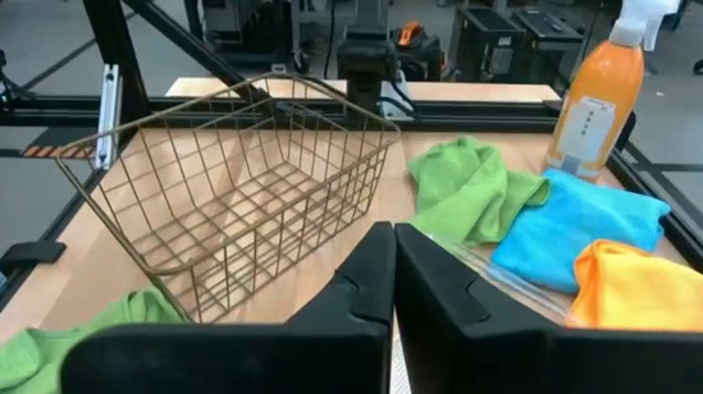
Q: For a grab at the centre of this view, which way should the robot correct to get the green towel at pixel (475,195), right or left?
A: right
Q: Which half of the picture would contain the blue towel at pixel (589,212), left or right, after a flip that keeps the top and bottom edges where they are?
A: left
